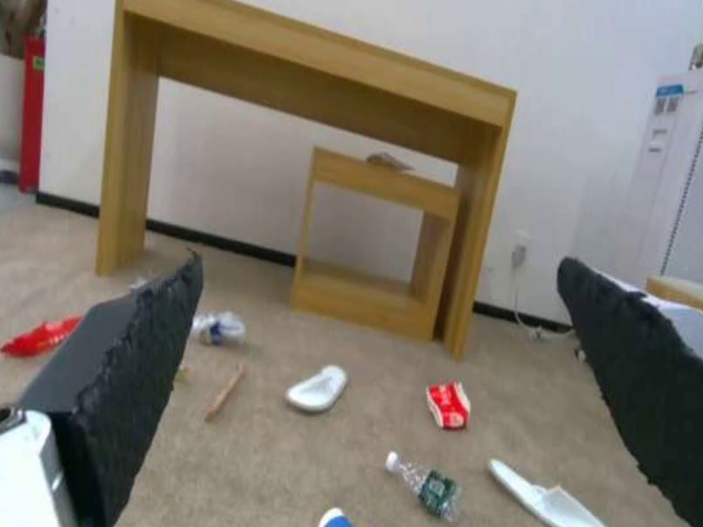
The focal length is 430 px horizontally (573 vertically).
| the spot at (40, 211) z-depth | 1.9 m |
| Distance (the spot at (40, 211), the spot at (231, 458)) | 1.7 m |
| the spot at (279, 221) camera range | 2.1 m |
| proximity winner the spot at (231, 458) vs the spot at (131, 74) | The spot at (231, 458) |
